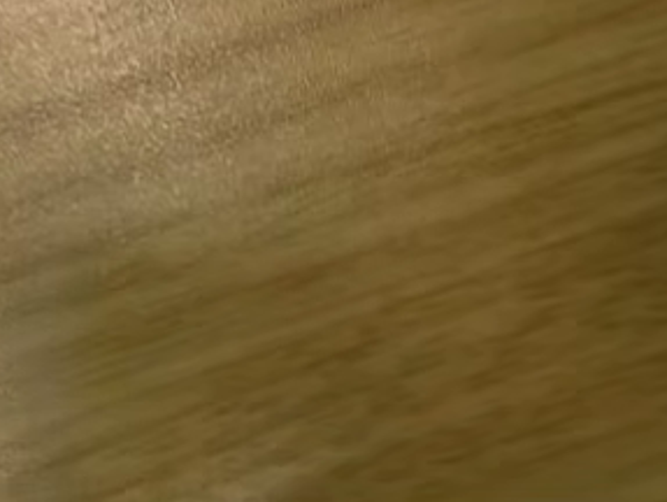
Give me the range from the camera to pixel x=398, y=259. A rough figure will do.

90mm

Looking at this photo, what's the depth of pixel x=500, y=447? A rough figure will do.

93mm

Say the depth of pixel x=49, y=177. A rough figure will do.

91mm

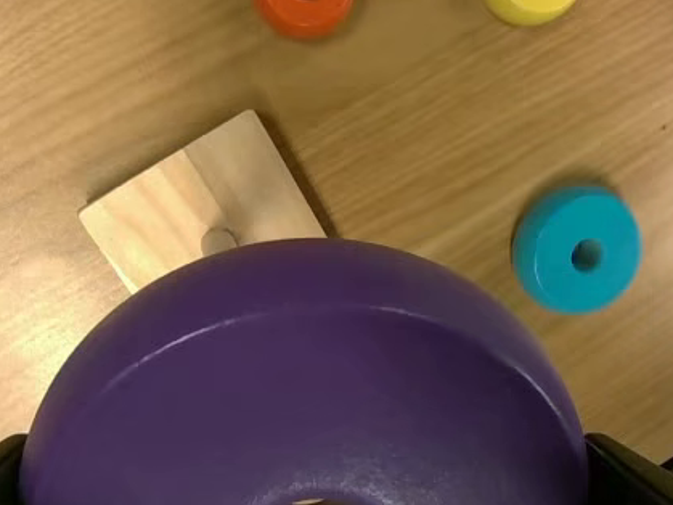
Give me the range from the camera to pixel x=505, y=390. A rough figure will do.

74mm

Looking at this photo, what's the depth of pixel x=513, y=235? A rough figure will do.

316mm

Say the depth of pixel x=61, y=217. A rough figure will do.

264mm

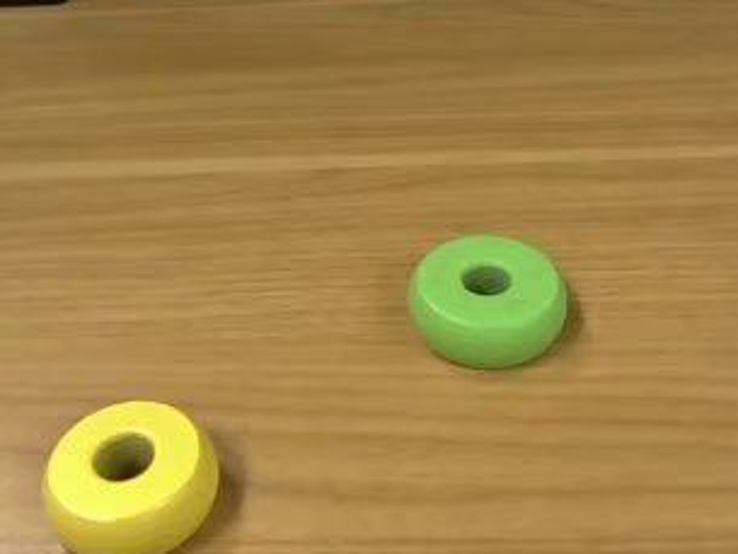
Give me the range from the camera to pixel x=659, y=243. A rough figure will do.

361mm

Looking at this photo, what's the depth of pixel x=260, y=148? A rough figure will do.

426mm

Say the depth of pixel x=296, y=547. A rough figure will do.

265mm

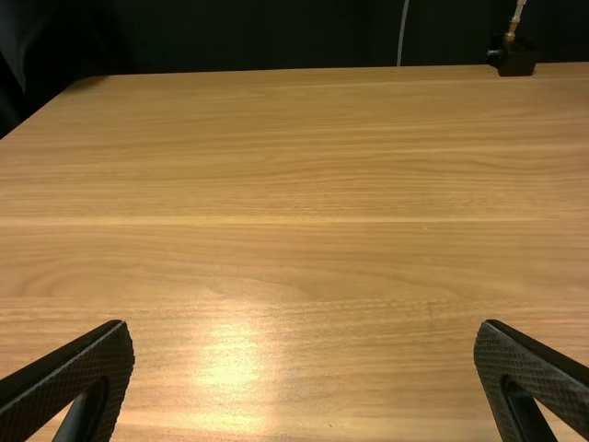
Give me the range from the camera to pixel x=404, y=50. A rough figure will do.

567mm

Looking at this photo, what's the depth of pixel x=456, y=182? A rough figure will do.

341mm

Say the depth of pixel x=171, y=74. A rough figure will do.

591mm

